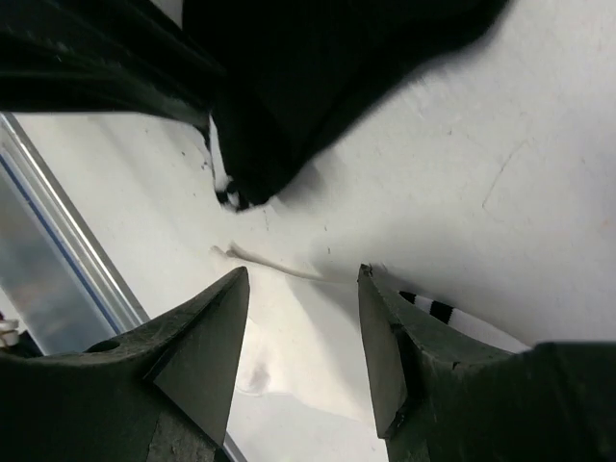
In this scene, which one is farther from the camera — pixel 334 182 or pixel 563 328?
pixel 334 182

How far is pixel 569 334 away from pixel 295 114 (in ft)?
0.363

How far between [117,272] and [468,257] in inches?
11.39

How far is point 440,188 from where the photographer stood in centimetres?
11.7

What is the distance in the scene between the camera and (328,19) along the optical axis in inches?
4.51

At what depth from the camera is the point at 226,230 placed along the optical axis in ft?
0.641

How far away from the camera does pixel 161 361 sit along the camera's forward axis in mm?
69

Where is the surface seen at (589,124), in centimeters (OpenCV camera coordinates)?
(6.5, -2.5, 8.9)

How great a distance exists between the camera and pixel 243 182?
0.129 meters

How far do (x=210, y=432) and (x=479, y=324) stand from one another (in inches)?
3.56

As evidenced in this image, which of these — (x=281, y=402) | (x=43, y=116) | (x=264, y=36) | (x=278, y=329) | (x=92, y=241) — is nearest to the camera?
(x=264, y=36)

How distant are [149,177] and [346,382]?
158mm

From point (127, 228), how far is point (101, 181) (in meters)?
0.037

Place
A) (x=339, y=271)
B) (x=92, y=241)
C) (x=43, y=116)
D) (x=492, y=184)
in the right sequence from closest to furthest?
(x=492, y=184), (x=339, y=271), (x=43, y=116), (x=92, y=241)

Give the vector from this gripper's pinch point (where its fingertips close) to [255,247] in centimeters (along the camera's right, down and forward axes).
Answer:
(-2.4, -0.9, 3.7)

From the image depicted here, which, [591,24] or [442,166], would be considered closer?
[591,24]

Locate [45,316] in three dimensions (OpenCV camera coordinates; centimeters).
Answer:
(-40.3, 13.0, 55.8)

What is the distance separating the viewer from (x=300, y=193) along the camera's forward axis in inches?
6.06

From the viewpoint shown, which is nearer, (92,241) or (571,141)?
(571,141)

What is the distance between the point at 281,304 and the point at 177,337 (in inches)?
4.06

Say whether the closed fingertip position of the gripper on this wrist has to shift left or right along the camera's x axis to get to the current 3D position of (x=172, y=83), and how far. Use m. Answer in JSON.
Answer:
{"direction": "left", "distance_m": 0.042}

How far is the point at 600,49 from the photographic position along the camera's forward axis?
82 mm

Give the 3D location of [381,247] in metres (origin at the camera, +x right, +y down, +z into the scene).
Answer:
(0.024, 0.007, 0.140)

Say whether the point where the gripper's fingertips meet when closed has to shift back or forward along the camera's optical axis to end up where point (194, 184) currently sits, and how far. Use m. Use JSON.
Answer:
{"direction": "forward", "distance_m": 0.047}

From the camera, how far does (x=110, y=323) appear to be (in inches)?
14.46

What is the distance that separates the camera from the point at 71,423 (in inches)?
1.95

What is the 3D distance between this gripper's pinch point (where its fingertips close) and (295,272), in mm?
26
